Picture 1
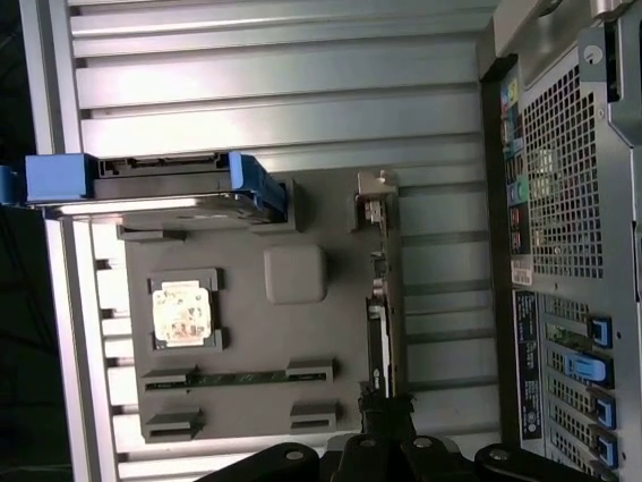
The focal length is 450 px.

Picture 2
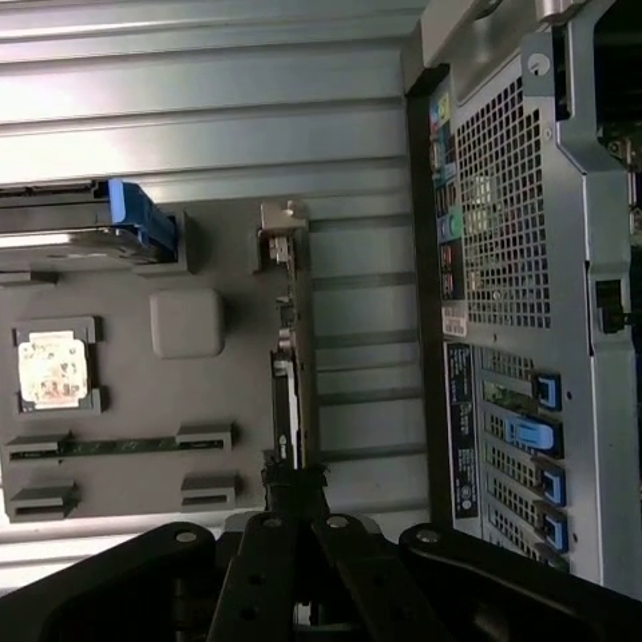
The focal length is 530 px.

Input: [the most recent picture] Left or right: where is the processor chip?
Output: left
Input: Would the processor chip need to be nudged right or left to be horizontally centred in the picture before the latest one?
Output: right
